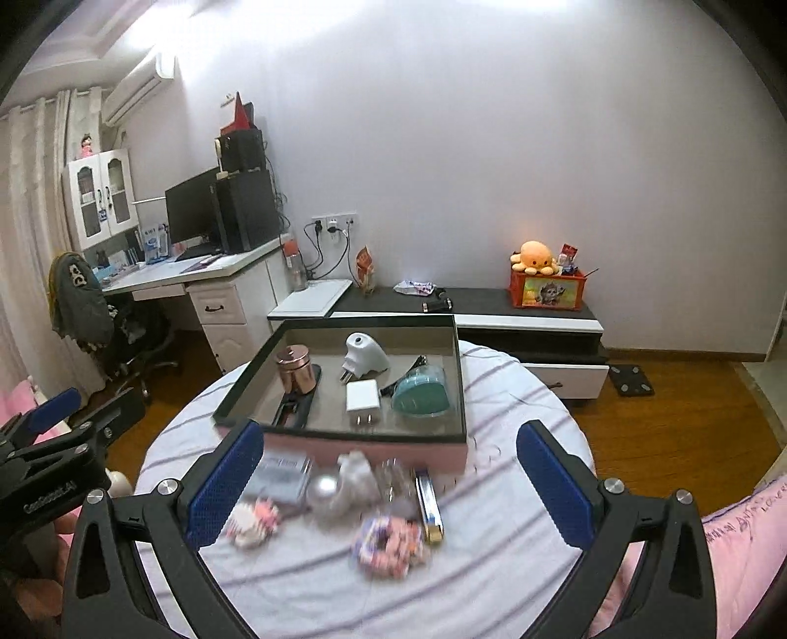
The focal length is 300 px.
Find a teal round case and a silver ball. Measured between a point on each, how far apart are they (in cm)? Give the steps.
Teal round case: pixel (422, 391), depth: about 34.1 cm
Silver ball: pixel (325, 489), depth: about 24.7 cm
Difference in the image plane: about 12.3 cm
Depth difference = 34.1 - 24.7 = 9.4 cm
Total distance = sqrt(difference in the image plane^2 + depth difference^2) = sqrt(12.3^2 + 9.4^2) = 15.5 cm
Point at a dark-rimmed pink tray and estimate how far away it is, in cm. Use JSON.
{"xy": [345, 435], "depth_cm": 27.7}
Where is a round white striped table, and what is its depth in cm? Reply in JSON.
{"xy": [516, 492], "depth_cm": 25.1}
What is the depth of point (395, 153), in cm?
120.4
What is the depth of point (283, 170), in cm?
133.3
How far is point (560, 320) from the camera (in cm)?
111.6
